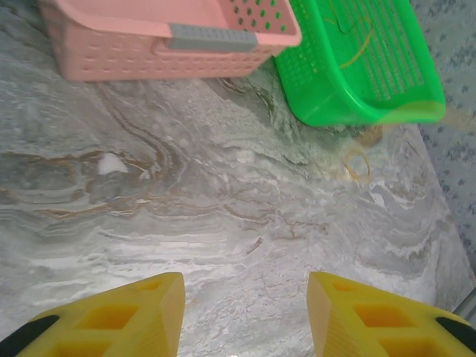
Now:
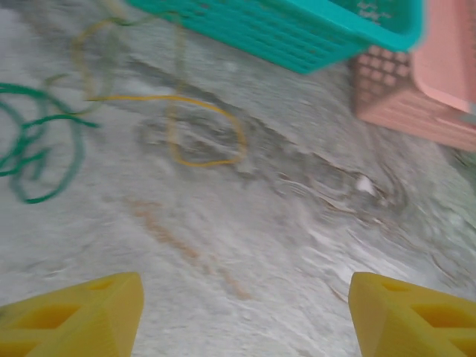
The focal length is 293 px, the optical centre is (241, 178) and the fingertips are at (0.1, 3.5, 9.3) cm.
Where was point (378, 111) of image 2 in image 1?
[79, 63]
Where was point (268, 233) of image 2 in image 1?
out of view
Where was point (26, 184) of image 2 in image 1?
out of view
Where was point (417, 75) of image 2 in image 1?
[62, 2]
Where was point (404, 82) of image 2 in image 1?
[60, 16]
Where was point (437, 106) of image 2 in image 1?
[135, 38]
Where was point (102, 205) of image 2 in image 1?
out of view
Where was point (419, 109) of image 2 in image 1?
[124, 48]
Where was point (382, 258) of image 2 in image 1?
[162, 241]
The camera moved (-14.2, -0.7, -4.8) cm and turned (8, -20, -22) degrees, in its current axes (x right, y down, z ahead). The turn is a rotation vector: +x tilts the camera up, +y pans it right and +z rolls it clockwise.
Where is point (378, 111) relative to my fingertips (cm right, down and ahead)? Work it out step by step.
Match in image 1: (79, 63)
Lens distortion: small
Corrected for the turn = (79, 63) rotated by (-8, 20, 22) degrees = (236, 89)
Shift in x = 236 - 378 = -142 px
Pixels from centre = 236 - 241 = -5 px
Depth = (focal length · move right - pixels from centre · move ahead) / shift = (293 · (-14.2) - (-5) · (-4.8)) / (-142) = (-4160.6 - 24) / (-142) = -4184.6 / (-142) = 29.5 cm
Right of the camera ≈ 13.9 cm
Down from the camera ≈ -6.9 cm
From the fingertips = (right, down, depth) - fingertips = (13.9, -6.9, 29.5) - (0.1, 3.5, 9.3) = (13.8, -10.4, 20.2) cm
Between the fingers? no
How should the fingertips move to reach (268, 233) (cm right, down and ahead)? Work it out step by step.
Match in image 1: out of view, so can't triangulate
Depth ≈ 24.9 cm
Right of the camera = (x - centre x) · depth / focal length = (268 - 241) · 24.9 / 293 = 2.3 cm
Down from the camera = (y - centre y) · depth / focal length = (233 - 178) · 24.9 / 293 = 4.7 cm
From the fingertips = (right, down, depth) - fingertips = (2.3, 4.7, 24.9) - (0.1, 3.5, 9.3) = (2.2, 1.2, 15.6) cm
Between the fingers? no
